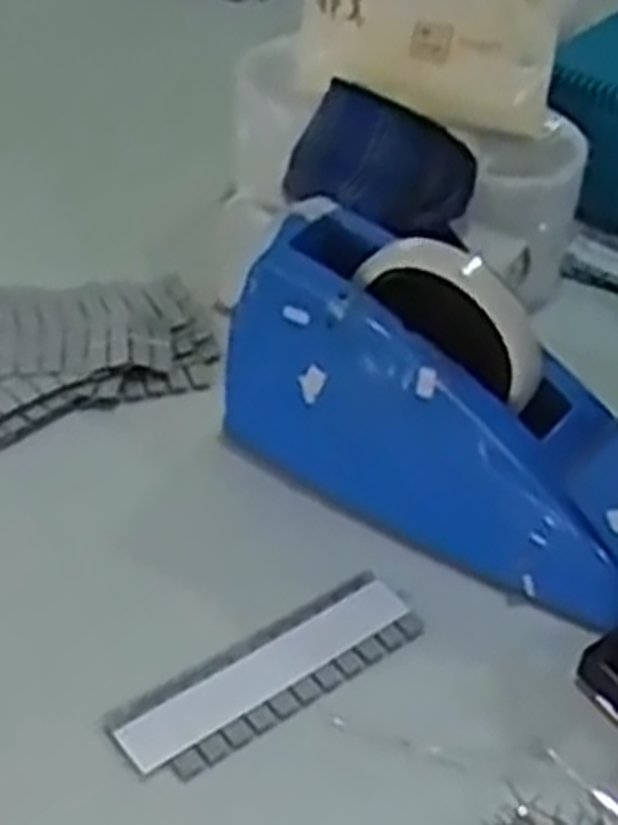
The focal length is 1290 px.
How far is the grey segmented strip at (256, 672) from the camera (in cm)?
50.2
